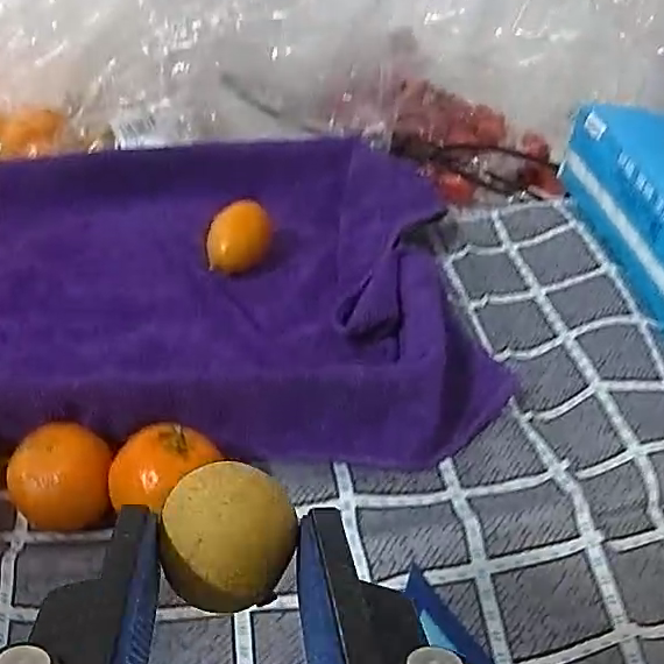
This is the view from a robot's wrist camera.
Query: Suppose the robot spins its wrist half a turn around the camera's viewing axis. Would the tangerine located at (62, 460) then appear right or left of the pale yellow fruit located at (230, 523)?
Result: Right.
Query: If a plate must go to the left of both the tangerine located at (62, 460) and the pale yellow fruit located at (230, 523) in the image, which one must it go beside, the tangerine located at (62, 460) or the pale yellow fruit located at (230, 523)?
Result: The tangerine.
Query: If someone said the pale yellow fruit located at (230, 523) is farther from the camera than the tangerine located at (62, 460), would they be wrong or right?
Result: Wrong.
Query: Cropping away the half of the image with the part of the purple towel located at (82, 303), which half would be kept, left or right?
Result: Right.
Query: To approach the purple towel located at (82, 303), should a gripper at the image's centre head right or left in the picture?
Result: Left.
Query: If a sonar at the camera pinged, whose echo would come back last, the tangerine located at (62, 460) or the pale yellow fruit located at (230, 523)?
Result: The tangerine.
